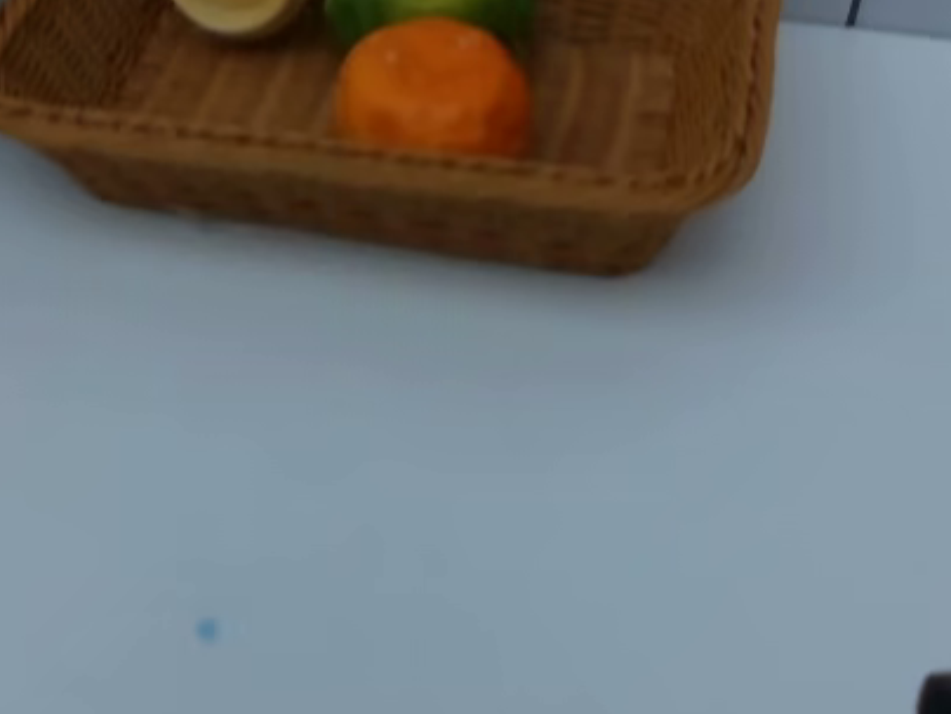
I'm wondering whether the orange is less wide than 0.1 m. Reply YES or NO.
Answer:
YES
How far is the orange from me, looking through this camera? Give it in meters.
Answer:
0.518 m
